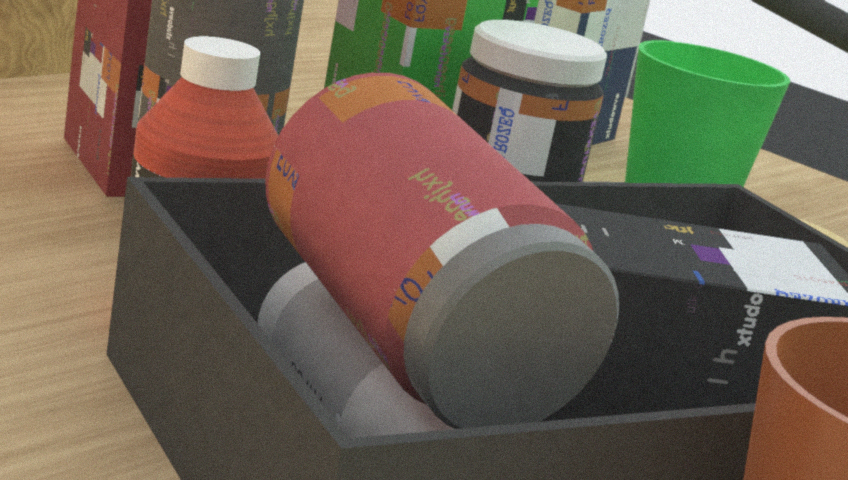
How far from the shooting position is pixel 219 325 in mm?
456

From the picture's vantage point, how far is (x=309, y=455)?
0.397 m

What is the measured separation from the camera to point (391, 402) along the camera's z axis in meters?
0.475

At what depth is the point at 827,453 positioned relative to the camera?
37.2cm

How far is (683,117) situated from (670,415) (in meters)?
0.393

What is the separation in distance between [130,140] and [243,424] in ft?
1.017

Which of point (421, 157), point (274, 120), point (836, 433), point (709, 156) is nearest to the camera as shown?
point (836, 433)

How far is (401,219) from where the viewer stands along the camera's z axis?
43.8cm

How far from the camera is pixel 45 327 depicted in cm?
57.9

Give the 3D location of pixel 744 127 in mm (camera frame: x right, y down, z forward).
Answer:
(180, -63, 802)

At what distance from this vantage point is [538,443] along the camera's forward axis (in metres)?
0.411

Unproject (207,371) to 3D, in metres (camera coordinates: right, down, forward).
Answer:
(-0.071, 0.043, 0.466)

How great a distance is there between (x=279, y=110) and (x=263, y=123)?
0.089m

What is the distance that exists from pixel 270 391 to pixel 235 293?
0.160 meters

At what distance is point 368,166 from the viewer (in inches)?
18.17

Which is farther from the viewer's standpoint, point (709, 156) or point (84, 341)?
point (709, 156)

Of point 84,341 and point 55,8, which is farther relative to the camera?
point 55,8
